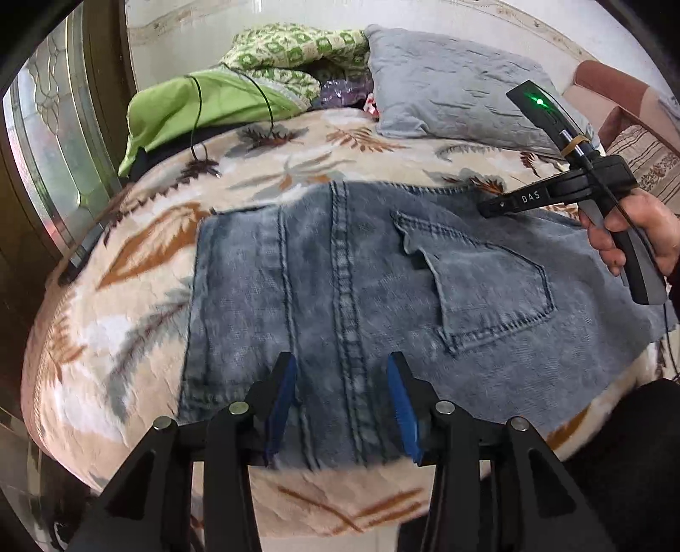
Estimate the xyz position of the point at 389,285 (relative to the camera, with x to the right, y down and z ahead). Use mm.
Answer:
(27, -4, 141)

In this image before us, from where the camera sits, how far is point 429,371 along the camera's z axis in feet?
0.380

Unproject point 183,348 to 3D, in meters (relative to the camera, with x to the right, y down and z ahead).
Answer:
(-0.106, 0.038, 0.153)

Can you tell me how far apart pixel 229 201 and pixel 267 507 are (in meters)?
0.303

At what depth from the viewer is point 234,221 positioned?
0.170 m

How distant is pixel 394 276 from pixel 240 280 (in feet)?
0.294

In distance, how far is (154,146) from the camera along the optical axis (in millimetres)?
346

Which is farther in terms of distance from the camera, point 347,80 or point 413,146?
point 347,80

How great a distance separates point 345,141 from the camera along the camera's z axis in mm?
402

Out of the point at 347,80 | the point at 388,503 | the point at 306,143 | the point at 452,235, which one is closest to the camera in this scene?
the point at 388,503

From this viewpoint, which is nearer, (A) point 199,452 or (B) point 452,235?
(A) point 199,452

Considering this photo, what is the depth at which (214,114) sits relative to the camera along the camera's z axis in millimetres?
359

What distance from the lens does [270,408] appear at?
0.076 metres

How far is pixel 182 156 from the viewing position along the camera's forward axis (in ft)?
1.069

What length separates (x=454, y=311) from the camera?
0.424 ft

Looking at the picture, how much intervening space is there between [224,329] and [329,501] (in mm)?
114
